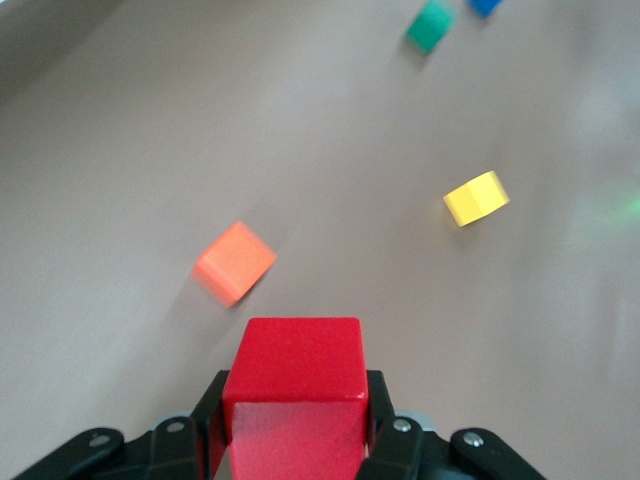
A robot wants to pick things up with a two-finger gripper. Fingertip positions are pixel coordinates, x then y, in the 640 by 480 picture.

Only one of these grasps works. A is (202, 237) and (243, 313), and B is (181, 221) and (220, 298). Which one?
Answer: A

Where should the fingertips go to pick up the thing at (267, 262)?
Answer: [[202, 242], [257, 294]]

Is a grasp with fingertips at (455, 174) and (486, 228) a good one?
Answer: Yes

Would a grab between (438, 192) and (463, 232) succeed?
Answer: No

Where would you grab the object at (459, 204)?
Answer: [[454, 176], [488, 225]]

